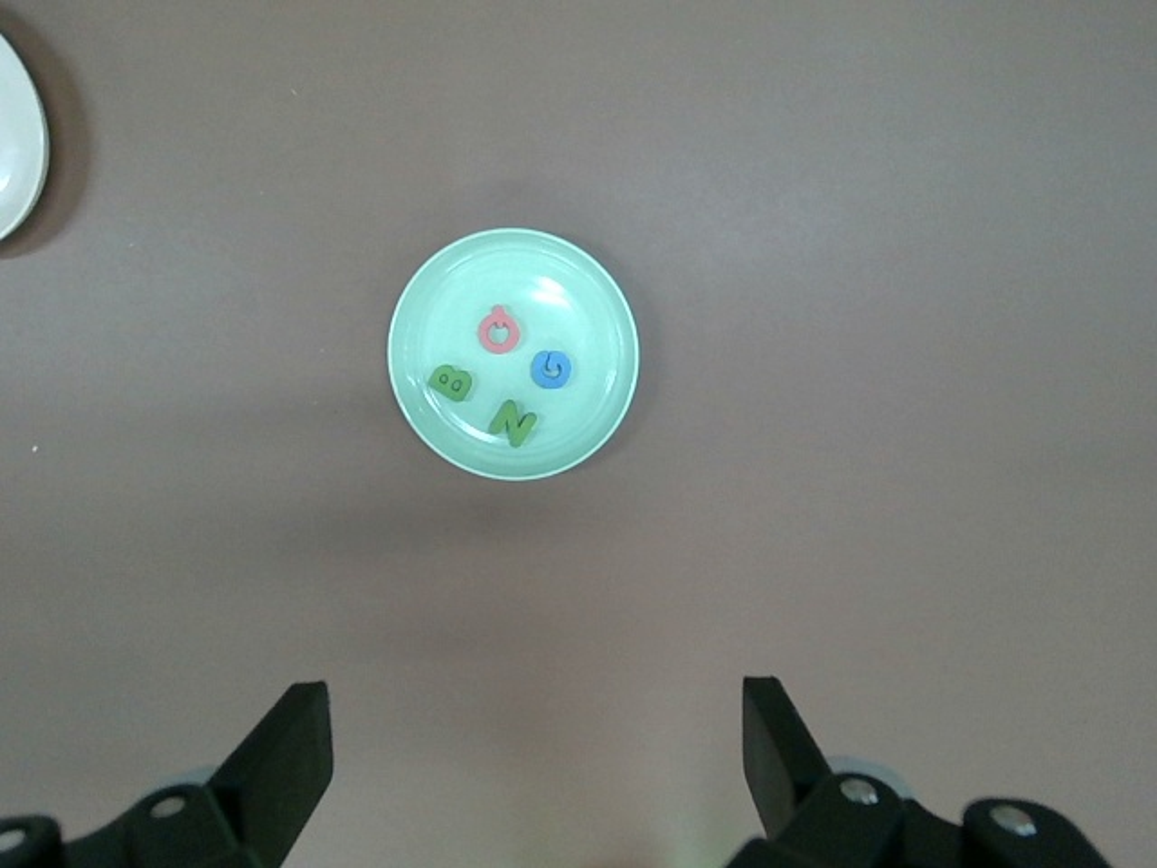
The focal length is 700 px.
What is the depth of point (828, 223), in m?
0.55
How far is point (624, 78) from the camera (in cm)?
53.3
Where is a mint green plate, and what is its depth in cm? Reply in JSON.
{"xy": [512, 357], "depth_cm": 57.2}
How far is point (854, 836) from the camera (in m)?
0.09
